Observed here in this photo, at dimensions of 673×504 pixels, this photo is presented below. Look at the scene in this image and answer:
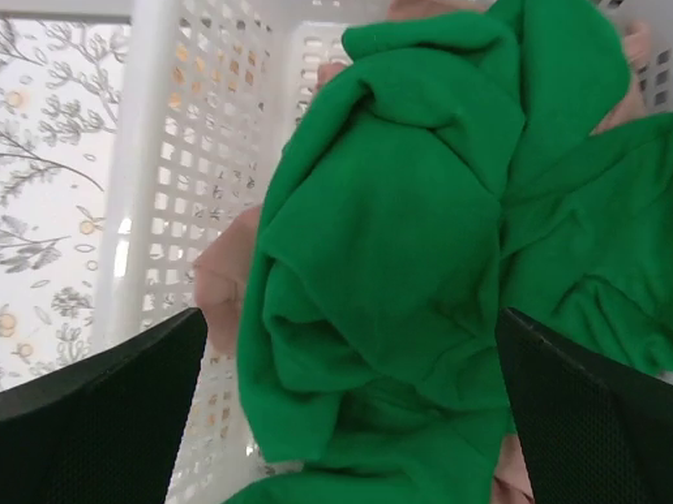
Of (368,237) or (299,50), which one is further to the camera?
(299,50)

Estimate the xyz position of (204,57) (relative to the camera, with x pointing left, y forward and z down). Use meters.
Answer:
(0.058, 0.227, -0.086)

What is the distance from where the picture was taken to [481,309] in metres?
0.210

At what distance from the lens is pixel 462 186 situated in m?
0.198

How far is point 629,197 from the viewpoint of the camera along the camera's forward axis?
0.737ft

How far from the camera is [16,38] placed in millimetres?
313

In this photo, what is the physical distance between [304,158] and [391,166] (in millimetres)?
33

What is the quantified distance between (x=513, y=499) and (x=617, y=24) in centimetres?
24.5

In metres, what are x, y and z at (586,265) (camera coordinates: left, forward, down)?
(-0.110, 0.221, 0.006)

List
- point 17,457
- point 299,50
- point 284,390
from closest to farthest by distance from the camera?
point 17,457, point 284,390, point 299,50

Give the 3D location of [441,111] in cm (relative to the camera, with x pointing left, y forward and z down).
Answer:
(-4.0, 19.3, -5.3)

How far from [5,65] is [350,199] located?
0.846 ft

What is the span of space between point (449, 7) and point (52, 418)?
0.857 feet

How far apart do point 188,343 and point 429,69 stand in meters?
0.136

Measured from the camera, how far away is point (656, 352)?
21.6 cm

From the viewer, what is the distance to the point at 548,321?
0.732 ft

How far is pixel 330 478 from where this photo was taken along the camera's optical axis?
238mm

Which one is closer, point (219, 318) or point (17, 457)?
point (17, 457)

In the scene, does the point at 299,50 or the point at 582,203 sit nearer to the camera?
the point at 582,203

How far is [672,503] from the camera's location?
0.214 ft

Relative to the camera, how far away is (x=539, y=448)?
11.4cm

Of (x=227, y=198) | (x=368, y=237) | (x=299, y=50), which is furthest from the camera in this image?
(x=299, y=50)

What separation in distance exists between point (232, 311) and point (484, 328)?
0.372 feet
